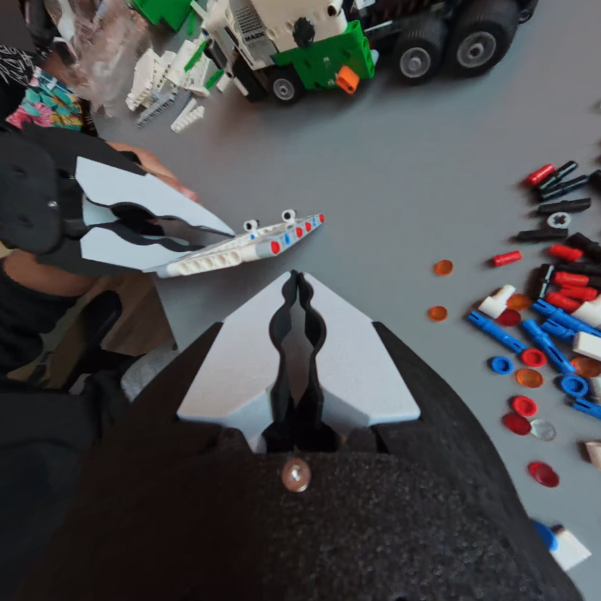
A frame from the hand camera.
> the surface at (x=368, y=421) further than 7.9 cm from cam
No
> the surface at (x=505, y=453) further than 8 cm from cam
Yes
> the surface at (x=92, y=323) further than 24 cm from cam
Yes
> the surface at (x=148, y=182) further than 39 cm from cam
No
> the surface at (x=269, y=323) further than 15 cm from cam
No
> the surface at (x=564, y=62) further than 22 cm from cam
No
